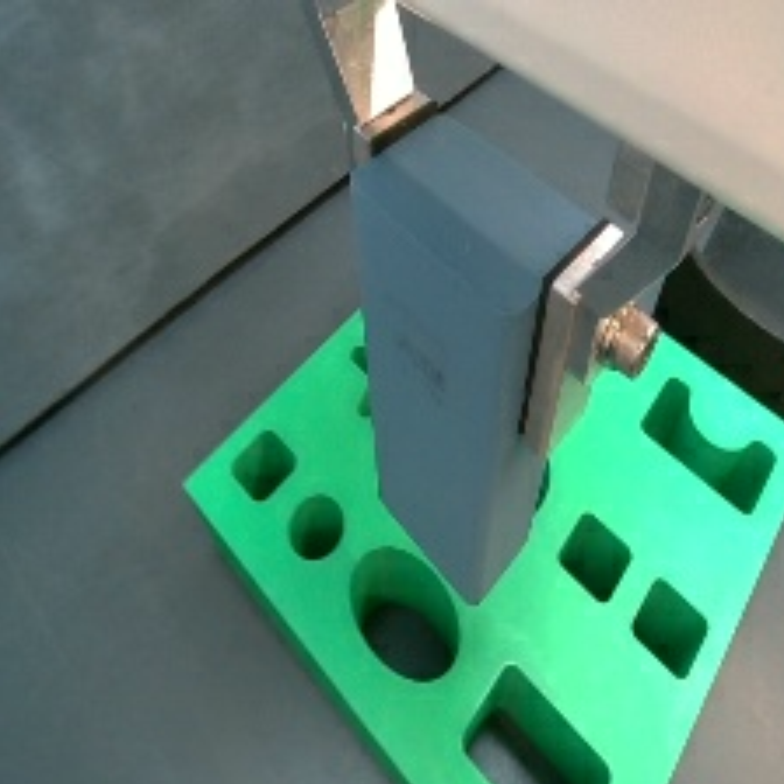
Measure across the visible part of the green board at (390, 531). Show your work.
Real span ~ 24.3 cm
Endpoints: (215, 455), (715, 674)
Span in pixels = sqrt((715 - 215)**2 + (674 - 455)**2) = 546 px
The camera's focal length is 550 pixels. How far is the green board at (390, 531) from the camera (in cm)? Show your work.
Depth = focal length * real span / span in pixels = 550 * 24.3 / 546 = 24.5 cm
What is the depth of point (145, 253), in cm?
36.7
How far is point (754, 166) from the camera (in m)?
0.063
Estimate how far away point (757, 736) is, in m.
0.265
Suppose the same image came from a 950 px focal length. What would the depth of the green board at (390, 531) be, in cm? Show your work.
Depth = focal length * real span / span in pixels = 950 * 24.3 / 546 = 42.3 cm
